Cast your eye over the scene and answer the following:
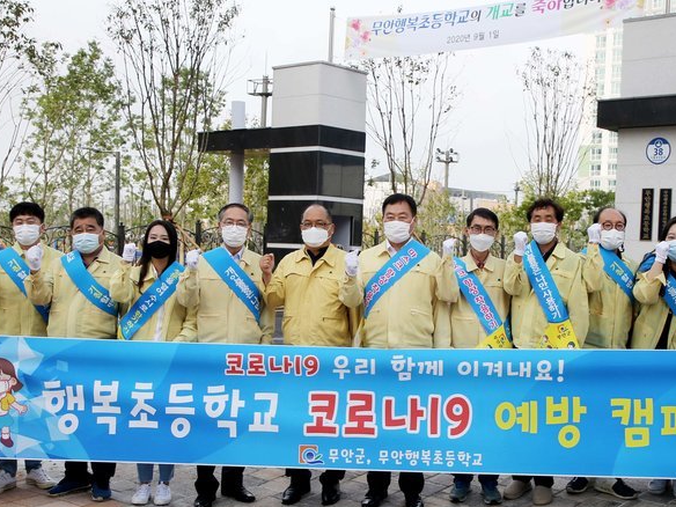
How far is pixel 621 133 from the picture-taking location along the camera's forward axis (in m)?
16.0

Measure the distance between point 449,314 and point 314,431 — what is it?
3.56 ft

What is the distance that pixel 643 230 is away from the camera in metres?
15.6

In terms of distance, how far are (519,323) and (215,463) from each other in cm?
198

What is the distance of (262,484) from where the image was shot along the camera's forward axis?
6.00m

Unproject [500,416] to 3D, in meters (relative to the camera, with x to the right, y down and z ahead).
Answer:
(0.94, 0.94, 5.26)

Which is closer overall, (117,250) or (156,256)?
(156,256)

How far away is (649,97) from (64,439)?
12600 millimetres

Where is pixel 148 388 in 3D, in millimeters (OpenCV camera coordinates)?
(-1110, 793, 5455)

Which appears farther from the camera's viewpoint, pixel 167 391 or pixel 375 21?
pixel 375 21

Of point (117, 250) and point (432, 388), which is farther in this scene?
point (117, 250)

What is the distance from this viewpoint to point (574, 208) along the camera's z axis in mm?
34067

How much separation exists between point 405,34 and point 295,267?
14.2 metres

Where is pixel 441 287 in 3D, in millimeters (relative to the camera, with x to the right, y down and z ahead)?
(618, 204, 5471)

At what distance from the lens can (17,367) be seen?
5559 mm

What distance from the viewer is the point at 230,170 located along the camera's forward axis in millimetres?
21556

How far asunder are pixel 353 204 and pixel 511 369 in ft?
45.7

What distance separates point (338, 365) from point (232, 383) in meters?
0.64

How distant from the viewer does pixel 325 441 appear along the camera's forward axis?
5.33 meters

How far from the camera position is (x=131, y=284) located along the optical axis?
5.62m

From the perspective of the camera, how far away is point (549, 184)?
2316cm
